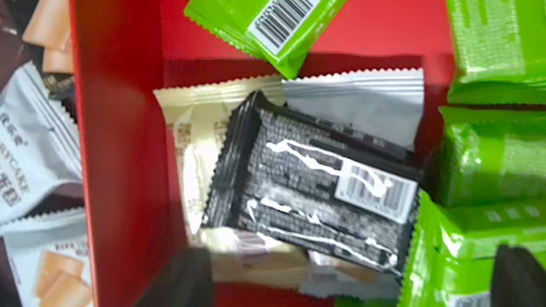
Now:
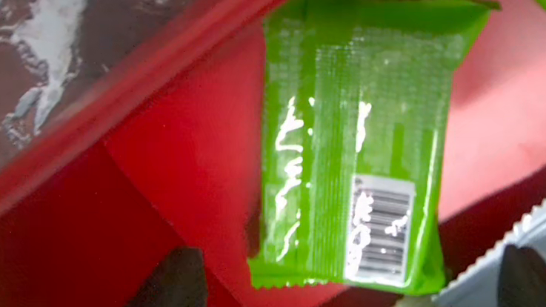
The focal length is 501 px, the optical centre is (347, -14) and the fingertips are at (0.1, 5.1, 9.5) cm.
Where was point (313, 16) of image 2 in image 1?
out of view
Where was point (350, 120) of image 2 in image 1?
out of view
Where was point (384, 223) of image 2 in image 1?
[289, 12]
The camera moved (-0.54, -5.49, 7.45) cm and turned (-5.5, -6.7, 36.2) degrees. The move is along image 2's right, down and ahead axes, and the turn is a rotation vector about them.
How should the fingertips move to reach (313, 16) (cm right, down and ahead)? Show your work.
Match in image 1: out of view, so can't triangulate
Depth ≈ 10.5 cm
Right of the camera = (x − centre x) × depth ÷ focal length = (313 − 347) × 10.5 ÷ 501 = -0.7 cm
Down from the camera = (y − centre y) × depth ÷ focal length = (16 − (-14)) × 10.5 ÷ 501 = 0.6 cm
Offset = (right, down, depth) − fingertips = (-0.7, 0.6, 10.5) − (0.1, 5.1, 9.5) = (-0.8, -4.5, 1.0) cm
Would the fingertips close on that exact spot? no
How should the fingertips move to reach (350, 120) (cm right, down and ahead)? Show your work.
Match in image 1: out of view, so can't triangulate
Depth ≈ 11.1 cm
Right of the camera ≈ 0.1 cm
Down from the camera ≈ 2.8 cm
Offset = (right, down, depth) − fingertips = (0.1, 2.8, 11.1) − (0.1, 5.1, 9.5) = (0.0, -2.3, 1.6) cm
Would the fingertips close on that exact spot? no
